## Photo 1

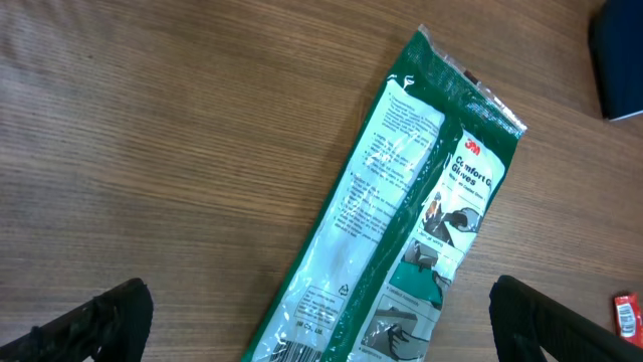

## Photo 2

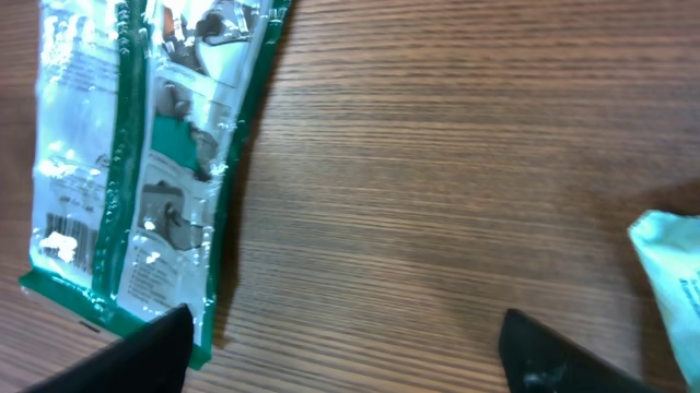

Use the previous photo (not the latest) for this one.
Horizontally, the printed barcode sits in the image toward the right.
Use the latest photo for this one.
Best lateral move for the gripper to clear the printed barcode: right.
